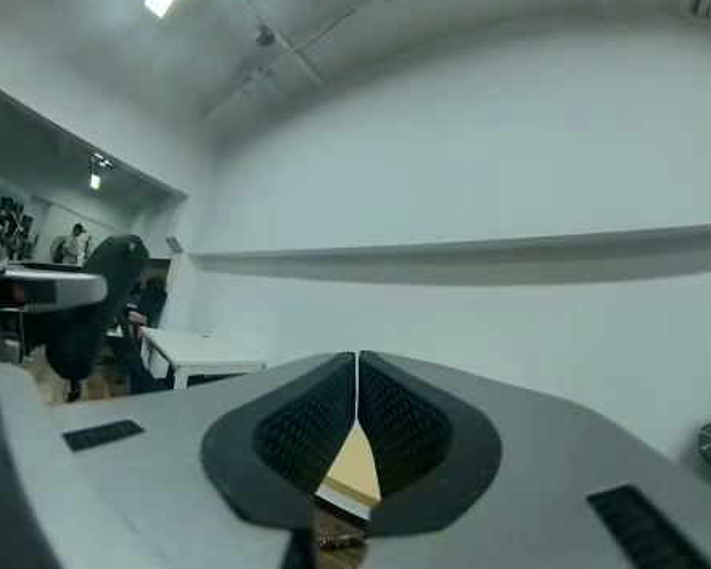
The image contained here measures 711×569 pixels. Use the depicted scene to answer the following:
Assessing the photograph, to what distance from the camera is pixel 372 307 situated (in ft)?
4.17

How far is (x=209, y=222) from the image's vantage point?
7.348 feet

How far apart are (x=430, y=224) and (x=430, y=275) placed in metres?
0.26

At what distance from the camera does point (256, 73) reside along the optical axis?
1.58 metres

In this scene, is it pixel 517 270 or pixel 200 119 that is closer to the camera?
pixel 517 270

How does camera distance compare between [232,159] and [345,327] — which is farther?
[232,159]

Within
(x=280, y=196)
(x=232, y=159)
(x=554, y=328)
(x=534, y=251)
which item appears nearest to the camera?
(x=554, y=328)

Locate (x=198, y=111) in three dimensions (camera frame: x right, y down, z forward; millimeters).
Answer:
(-2129, -2182, 2350)

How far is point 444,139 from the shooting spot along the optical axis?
1.04m

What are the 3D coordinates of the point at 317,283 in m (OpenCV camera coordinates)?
(-0.233, -0.002, 1.498)

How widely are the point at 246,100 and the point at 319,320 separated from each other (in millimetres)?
2514

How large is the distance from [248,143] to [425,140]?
2.11 m

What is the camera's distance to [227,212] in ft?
6.75

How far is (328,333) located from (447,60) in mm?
1904

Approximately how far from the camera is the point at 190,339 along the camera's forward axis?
1.62 m

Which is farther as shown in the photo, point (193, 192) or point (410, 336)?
point (193, 192)

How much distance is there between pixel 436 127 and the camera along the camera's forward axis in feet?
3.52

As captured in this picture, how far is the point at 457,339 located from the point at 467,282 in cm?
25.9

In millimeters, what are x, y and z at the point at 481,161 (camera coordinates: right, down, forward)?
(578, -535, 921)

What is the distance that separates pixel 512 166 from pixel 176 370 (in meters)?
1.89

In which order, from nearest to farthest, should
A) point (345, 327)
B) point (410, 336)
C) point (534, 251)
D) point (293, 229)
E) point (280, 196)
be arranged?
point (534, 251) → point (410, 336) → point (345, 327) → point (293, 229) → point (280, 196)

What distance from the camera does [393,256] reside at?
1.26 metres

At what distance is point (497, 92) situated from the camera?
2.973 feet
